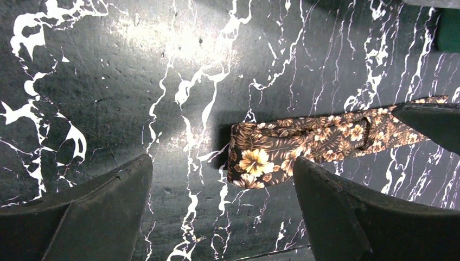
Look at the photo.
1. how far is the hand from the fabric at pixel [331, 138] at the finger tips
Around 185 millimetres, I'd say.
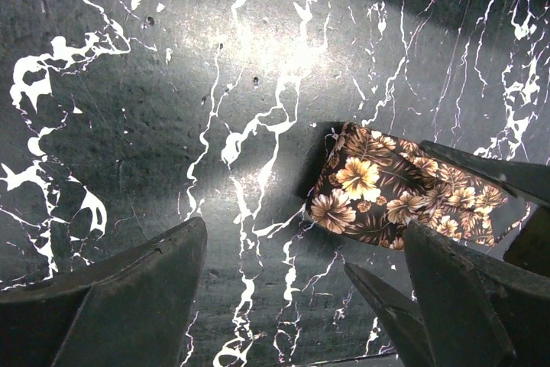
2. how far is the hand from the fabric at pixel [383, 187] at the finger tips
Around 75 millimetres, I'd say.
